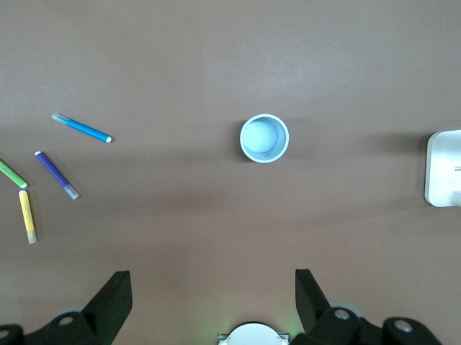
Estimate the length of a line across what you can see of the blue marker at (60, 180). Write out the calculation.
Real size ≈ 13.1 cm
Endpoints: (37, 152), (76, 198)
Size in pixels = sqrt((76 - 37)^2 + (198 - 152)^2) = 60 px
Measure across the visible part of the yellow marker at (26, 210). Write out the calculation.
Real size ≈ 13.4 cm
Endpoints: (22, 190), (33, 243)
Size in pixels = sqrt((33 - 22)^2 + (243 - 190)^2) = 54 px
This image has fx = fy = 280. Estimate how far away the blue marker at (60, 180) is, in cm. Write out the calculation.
Depth = focal length * real size / size in pixels = 280 * 13.1 / 60 = 61.1 cm
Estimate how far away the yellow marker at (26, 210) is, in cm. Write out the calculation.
Depth = focal length * real size / size in pixels = 280 * 13.4 / 54 = 69.5 cm
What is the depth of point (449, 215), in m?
0.636
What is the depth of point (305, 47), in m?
0.564
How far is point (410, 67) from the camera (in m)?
0.567
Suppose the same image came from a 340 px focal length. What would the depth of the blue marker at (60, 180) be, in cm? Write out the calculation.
Depth = focal length * real size / size in pixels = 340 * 13.1 / 60 = 74.2 cm
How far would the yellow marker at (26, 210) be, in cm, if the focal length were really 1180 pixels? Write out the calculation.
Depth = focal length * real size / size in pixels = 1180 * 13.4 / 54 = 292.8 cm
